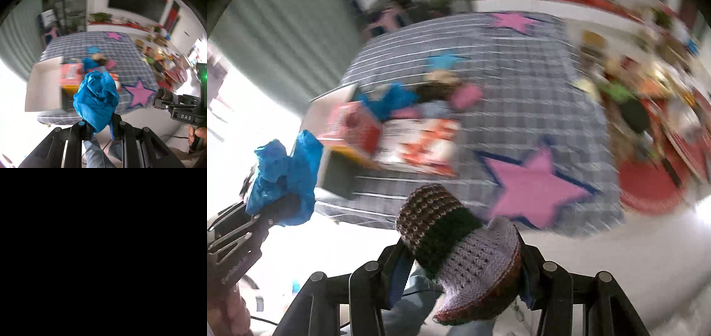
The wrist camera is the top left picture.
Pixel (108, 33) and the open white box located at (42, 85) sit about 0.738 m from each other.
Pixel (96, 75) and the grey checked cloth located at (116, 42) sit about 0.660 m from each other.
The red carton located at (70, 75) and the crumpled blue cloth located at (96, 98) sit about 0.201 m from each other.
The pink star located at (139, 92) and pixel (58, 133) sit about 0.438 m from each other.
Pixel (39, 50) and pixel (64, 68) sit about 1.413 m from each other.
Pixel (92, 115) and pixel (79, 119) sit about 0.294 m from each other.
